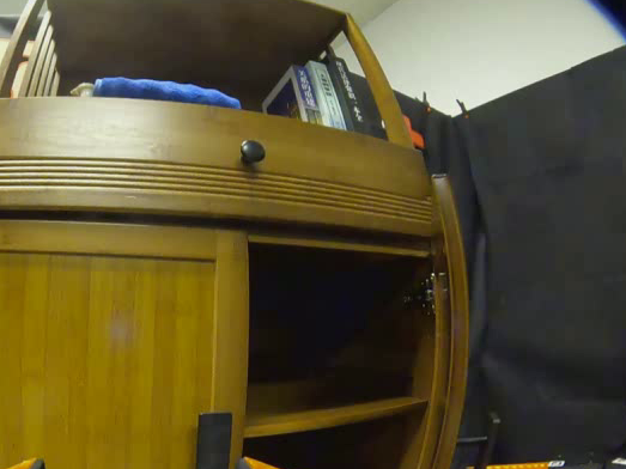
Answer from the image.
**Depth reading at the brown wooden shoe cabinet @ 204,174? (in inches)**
13.9 in

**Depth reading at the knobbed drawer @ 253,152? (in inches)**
14.5 in

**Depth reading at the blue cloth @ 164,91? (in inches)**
15.4 in

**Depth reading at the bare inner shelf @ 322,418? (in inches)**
14.8 in

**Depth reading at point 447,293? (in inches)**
18.4 in

